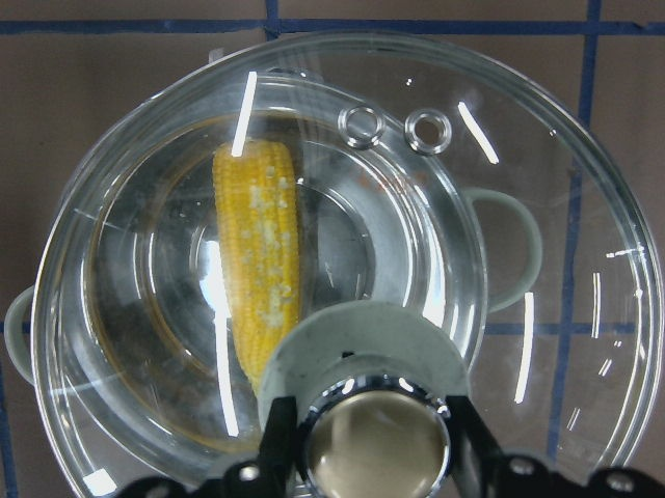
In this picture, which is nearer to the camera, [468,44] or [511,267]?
[468,44]

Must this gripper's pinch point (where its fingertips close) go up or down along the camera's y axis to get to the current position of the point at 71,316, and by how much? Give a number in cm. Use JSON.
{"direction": "up", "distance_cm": 3.1}

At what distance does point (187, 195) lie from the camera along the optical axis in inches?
10.56

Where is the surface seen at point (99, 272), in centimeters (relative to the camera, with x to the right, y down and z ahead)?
(-10.2, 1.0, 21.0)

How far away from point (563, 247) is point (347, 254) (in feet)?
0.62

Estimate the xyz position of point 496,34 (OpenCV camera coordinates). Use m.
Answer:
(0.122, -0.162, 0.364)

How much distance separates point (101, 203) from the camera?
0.626 feet

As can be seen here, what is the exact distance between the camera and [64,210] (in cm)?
17.5

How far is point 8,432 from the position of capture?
421 millimetres

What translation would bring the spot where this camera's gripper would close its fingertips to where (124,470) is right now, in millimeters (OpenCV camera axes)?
(-100, 35, 42)

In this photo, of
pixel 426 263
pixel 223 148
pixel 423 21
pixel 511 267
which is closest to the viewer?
pixel 223 148

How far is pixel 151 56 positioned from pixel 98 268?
0.23 m

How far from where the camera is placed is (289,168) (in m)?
0.28

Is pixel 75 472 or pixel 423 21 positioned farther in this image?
pixel 423 21

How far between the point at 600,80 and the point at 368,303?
324 millimetres

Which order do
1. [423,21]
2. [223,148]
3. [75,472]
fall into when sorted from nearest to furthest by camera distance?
[75,472] → [223,148] → [423,21]

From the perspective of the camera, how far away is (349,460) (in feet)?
0.42

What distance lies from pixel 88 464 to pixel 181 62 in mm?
288

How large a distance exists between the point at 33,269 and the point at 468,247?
0.34m

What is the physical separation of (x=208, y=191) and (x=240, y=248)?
1.53 inches

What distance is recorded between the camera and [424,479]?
130 millimetres

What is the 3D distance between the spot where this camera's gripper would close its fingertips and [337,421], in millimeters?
35

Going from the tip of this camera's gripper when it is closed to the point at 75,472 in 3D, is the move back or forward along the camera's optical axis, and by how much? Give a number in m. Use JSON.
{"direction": "forward", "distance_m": 0.028}

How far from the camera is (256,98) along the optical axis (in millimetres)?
207

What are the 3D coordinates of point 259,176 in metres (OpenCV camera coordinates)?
(-0.044, -0.042, 0.283)

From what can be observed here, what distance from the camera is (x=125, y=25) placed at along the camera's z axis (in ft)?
1.19

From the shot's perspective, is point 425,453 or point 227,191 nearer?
point 425,453
